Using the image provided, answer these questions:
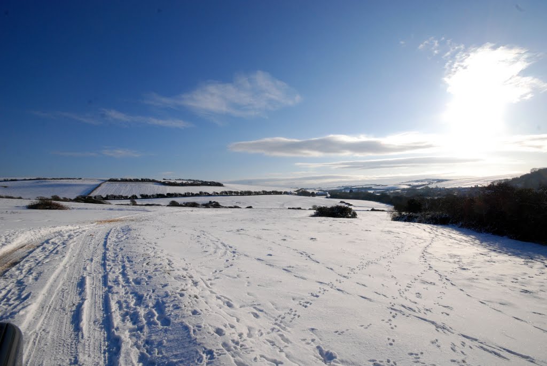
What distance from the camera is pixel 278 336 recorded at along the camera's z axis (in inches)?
148

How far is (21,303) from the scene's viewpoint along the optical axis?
14.9 ft

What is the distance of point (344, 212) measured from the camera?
25938 mm

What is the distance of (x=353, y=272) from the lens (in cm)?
696

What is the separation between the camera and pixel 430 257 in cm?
895

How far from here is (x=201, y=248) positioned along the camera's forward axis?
911 centimetres

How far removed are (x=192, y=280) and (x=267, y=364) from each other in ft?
10.6

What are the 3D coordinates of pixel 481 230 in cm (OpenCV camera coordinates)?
(1249, 285, 1535)

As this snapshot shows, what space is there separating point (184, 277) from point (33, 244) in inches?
294

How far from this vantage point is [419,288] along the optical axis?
19.6 feet

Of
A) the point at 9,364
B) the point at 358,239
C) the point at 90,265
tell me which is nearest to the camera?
the point at 9,364

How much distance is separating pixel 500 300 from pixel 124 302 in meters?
7.79

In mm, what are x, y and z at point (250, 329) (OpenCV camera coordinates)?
(-357, 2249, 3932)

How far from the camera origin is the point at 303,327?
13.2 ft

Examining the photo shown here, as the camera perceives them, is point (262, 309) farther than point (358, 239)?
No

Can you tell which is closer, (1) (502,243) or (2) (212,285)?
(2) (212,285)

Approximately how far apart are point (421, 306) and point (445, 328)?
0.79 m

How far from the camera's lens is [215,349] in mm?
3340

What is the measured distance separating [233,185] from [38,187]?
41378 millimetres

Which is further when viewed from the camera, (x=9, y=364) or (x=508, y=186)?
(x=508, y=186)

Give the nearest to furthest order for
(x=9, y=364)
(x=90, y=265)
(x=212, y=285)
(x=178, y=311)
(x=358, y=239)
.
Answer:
(x=9, y=364)
(x=178, y=311)
(x=212, y=285)
(x=90, y=265)
(x=358, y=239)

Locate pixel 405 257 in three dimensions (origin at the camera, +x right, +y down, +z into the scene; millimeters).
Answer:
(4562, 2581, 8828)

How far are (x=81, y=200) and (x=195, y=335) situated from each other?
40.3 m
